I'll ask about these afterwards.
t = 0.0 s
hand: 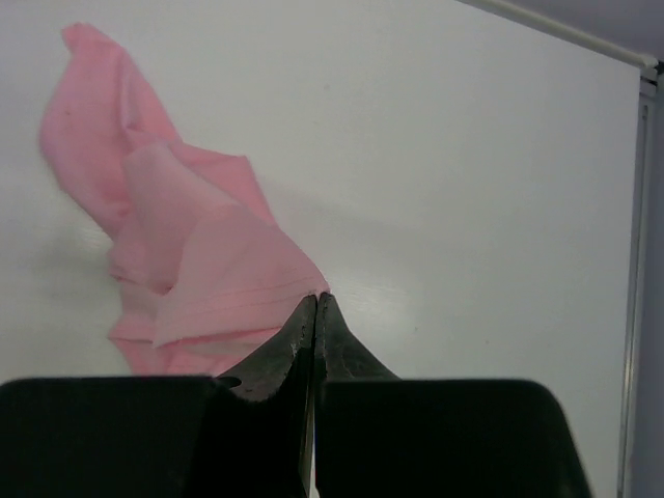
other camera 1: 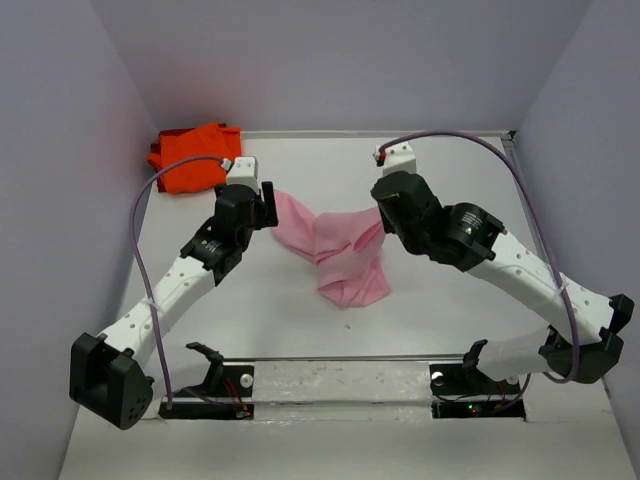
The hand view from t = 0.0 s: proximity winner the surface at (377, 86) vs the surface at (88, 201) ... surface at (88, 201)
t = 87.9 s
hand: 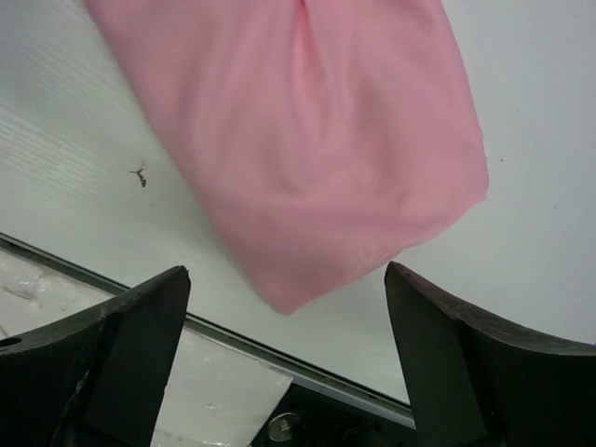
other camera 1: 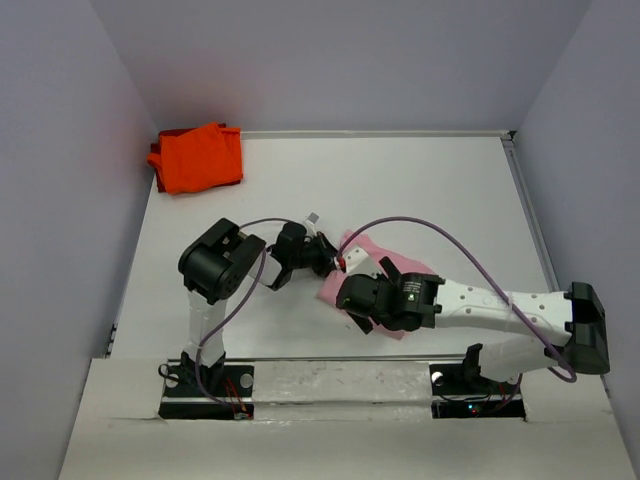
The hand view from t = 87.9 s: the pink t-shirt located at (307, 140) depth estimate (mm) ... 260
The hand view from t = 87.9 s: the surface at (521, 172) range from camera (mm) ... 329
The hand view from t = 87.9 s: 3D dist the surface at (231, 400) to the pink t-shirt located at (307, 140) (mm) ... 217
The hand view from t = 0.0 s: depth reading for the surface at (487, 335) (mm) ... 489
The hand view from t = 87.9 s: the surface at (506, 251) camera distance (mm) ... 350
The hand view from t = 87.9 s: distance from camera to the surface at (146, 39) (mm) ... 214
